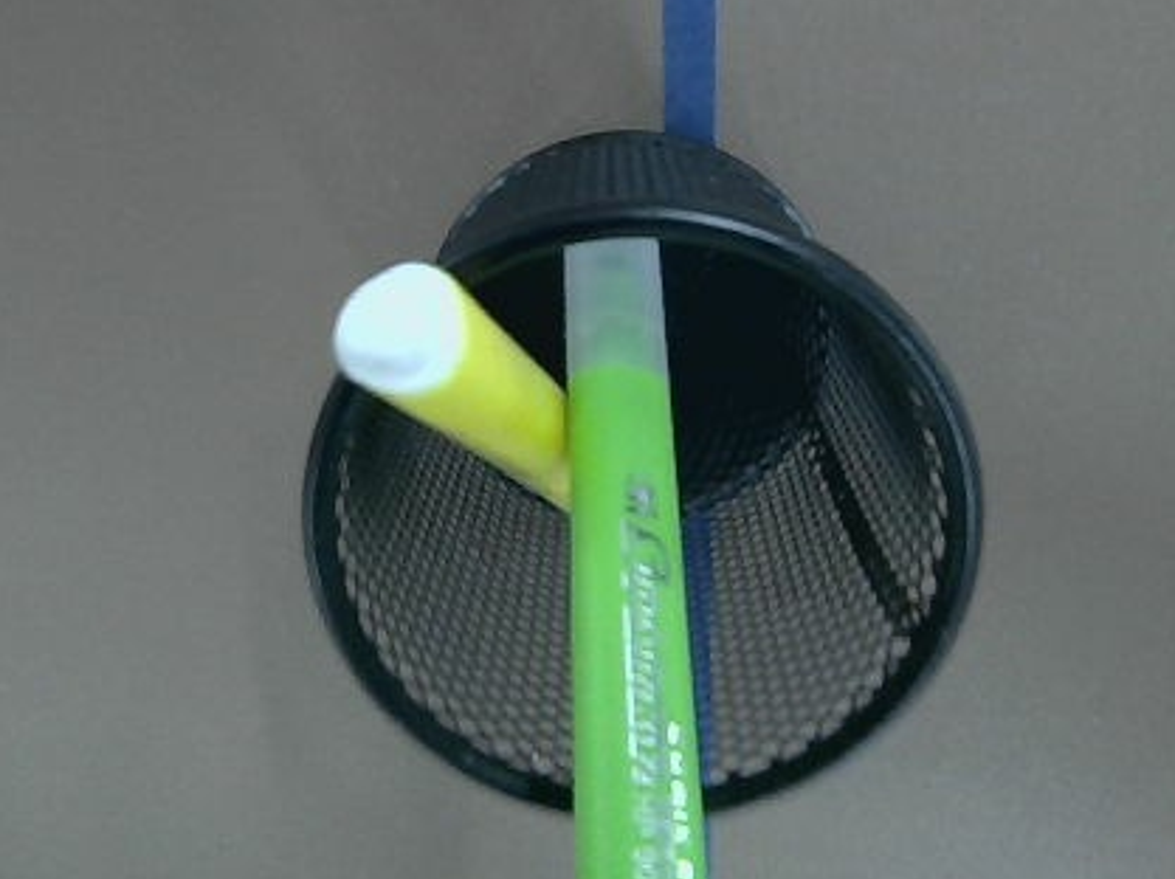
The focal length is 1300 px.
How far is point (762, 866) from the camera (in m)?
0.299
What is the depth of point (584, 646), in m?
0.158
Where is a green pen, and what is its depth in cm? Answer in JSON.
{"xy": [638, 809], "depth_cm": 14.5}
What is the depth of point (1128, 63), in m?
0.247
